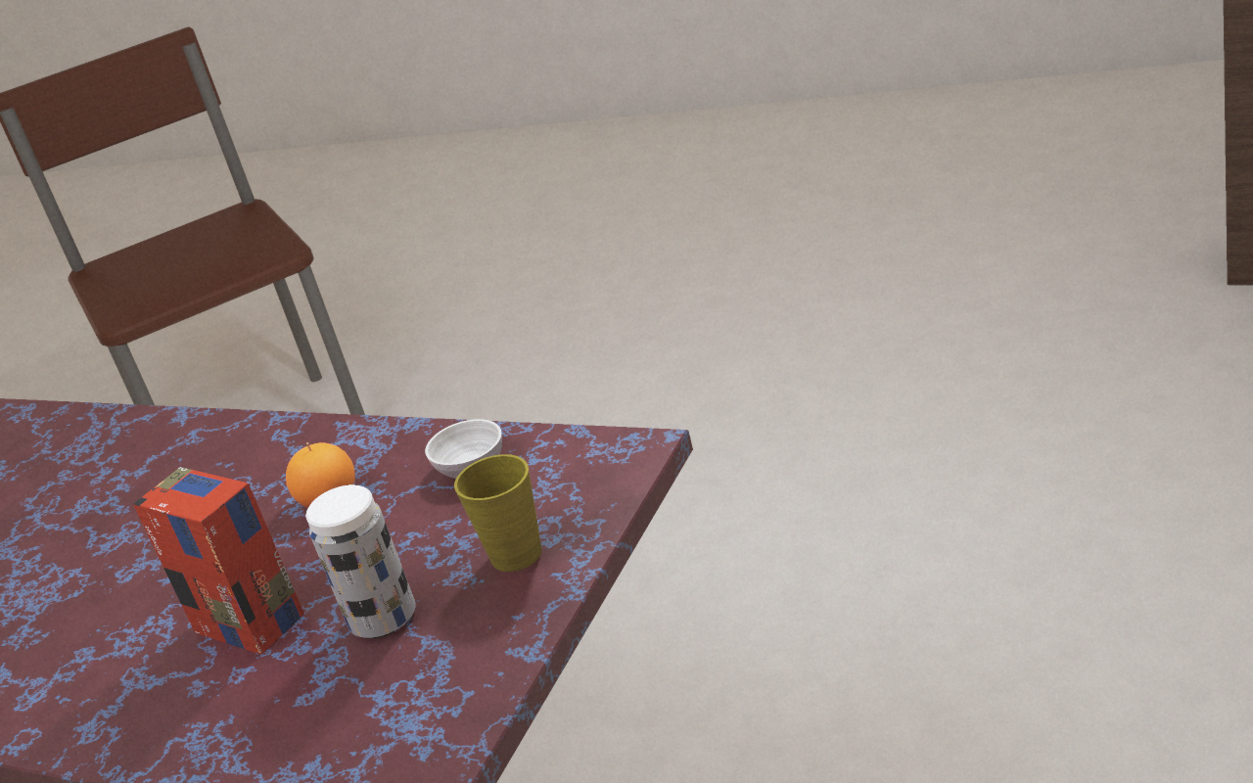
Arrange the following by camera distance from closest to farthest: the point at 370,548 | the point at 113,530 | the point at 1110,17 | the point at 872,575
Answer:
the point at 370,548 → the point at 113,530 → the point at 872,575 → the point at 1110,17

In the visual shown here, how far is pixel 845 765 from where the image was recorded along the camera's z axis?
2153 mm

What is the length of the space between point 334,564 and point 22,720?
36.0 centimetres

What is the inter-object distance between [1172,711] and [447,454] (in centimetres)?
111.5

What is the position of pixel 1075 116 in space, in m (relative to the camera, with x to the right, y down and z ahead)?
(1.136, -0.695, 3.816)

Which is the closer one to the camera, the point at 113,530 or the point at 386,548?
the point at 386,548

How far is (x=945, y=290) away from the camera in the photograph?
3226 mm

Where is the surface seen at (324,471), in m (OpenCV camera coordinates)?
(-0.327, 0.086, 1.630)

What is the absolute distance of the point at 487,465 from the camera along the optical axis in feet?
4.929

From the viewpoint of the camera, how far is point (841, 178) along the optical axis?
3.810 m

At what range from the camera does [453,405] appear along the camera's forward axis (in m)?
3.267

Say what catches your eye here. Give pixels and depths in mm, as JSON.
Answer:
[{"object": "jar", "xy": [360, 561], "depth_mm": 1403}, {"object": "cup", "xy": [503, 513], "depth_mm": 1452}]

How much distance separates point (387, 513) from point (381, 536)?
0.742ft

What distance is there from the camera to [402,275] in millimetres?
3893

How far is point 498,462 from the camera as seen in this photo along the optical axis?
1502 mm

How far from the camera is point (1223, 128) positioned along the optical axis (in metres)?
3.582

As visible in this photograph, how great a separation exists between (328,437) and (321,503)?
399 millimetres

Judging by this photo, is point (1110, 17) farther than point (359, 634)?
Yes
